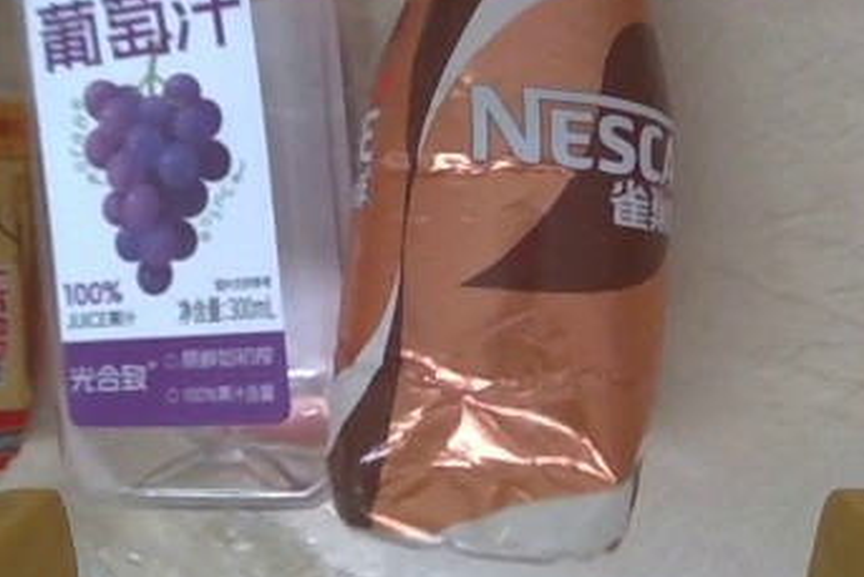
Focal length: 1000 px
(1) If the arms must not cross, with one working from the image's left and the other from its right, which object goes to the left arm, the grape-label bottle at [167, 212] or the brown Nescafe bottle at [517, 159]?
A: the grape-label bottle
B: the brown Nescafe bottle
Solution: A
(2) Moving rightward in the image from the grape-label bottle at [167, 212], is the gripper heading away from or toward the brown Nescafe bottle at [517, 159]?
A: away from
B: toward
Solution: B
